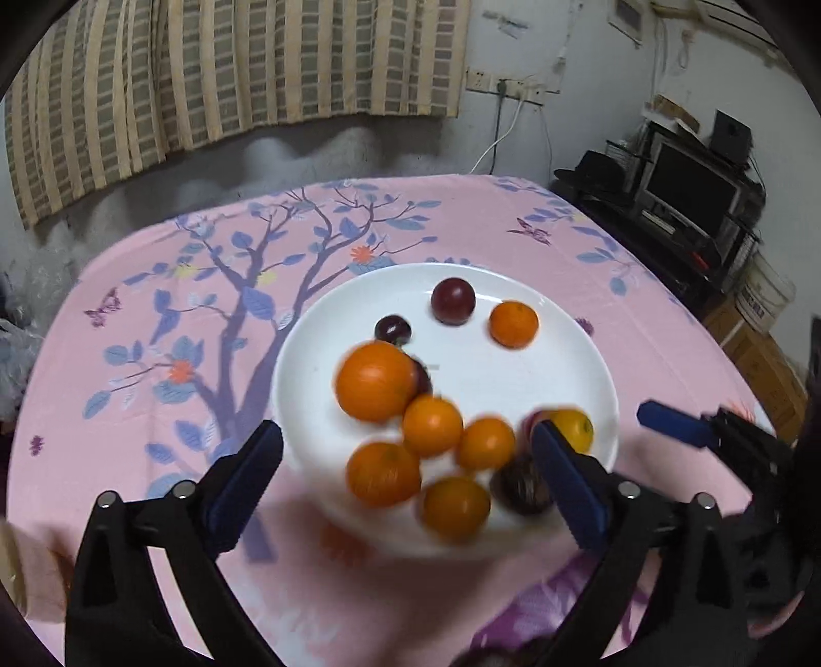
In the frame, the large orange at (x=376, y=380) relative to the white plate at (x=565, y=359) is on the left.
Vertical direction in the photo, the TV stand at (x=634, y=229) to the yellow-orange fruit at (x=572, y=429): down.
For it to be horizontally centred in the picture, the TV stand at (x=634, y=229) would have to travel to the left.
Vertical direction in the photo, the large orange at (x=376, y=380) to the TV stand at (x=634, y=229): up.
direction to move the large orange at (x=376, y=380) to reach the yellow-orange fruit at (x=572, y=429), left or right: right
